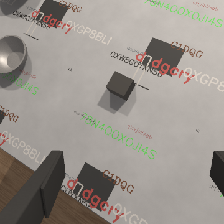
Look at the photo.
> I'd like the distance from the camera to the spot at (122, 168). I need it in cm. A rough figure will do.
~37 centimeters.
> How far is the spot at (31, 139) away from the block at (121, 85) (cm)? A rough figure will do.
~21 centimeters.
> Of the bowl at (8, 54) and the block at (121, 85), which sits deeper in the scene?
The bowl.
